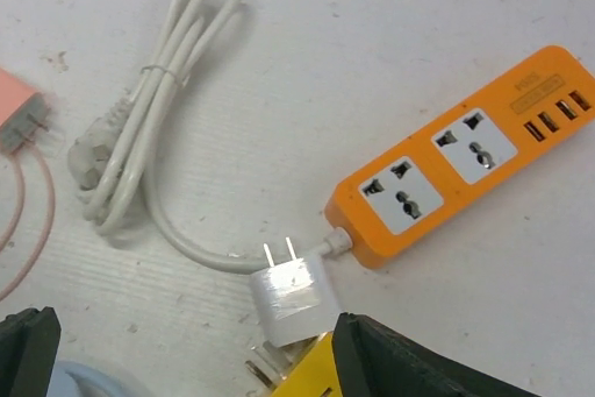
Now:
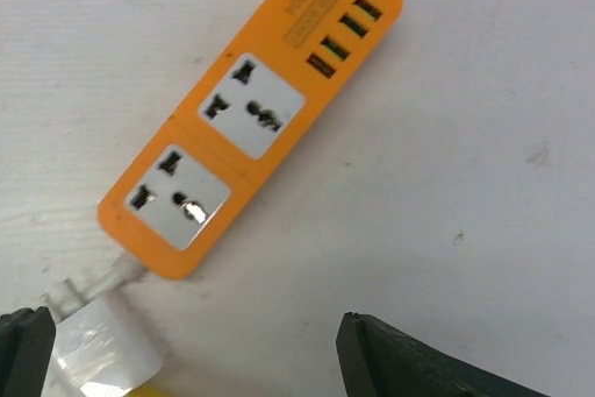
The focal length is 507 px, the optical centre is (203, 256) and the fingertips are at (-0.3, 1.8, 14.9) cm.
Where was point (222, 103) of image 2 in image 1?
[451, 138]
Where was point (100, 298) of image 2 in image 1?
[315, 256]
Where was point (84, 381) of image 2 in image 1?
[285, 315]
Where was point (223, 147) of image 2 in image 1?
[446, 169]
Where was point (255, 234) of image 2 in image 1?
[438, 252]
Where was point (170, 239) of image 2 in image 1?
[388, 223]
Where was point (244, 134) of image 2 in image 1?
[464, 164]
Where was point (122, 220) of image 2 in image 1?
[353, 200]
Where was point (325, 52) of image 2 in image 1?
[540, 123]
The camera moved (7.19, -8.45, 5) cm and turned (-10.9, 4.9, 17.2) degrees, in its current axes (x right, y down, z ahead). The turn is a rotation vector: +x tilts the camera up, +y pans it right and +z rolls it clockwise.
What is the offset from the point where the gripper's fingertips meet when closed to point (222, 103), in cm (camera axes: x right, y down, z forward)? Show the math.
In image 1: (451, 138)
Lens distortion: small
Corrected for the turn = (451, 138) rotated by (10.9, -4.9, -17.2) degrees = (355, -29)
Shift in x = 355 − 222 = 133 px
Pixels from centre = 355 − 203 = 152 px
Depth = (focal length × move right − pixels from centre × move ahead) ÷ shift = (507 × 7.19 − 152 × 5) ÷ 133 = (3645.33 − 760) ÷ 133 = 2885.33 ÷ 133 = 21.7 cm
Right of the camera = (x − centre x) × depth ÷ focal length = (222 − 203) × 21.7 ÷ 507 = 0.8 cm
Down from the camera = (y − centre y) × depth ÷ focal length = (103 − 256) × 21.7 ÷ 507 = -6.5 cm
Offset = (right, down, depth) − fingertips = (0.8, -6.5, 21.7) − (-0.3, 1.8, 14.9) = (1.1, -8.3, 6.8) cm
Is that point where the fingertips would close? no
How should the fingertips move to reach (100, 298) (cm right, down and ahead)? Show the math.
In image 1: (315, 256)
Lens distortion: small
Corrected for the turn = (315, 256) rotated by (10.9, -4.9, -17.2) degrees = (253, 133)
Shift in y = 133 − 298 = -165 px
Pixels from centre = 133 − 256 = -123 px
Depth = (focal length × move down − pixels from centre × move ahead) ÷ shift = (507 × (-8.45) − (-123) × 5) ÷ (-165) = (-4284.15 − (-615)) ÷ (-165) = -3669.15 ÷ (-165) = 22.2 cm
Right of the camera = (x − centre x) × depth ÷ focal length = (100 − 203) × 22.2 ÷ 507 = -4.5 cm
Down from the camera = (y − centre y) × depth ÷ focal length = (298 − 256) × 22.2 ÷ 507 = 1.8 cm
Offset = (right, down, depth) − fingertips = (-4.5, 1.8, 22.2) − (-0.3, 1.8, 14.9) = (-4.2, 0.0, 7.3) cm
Is that point where the fingertips would close? no
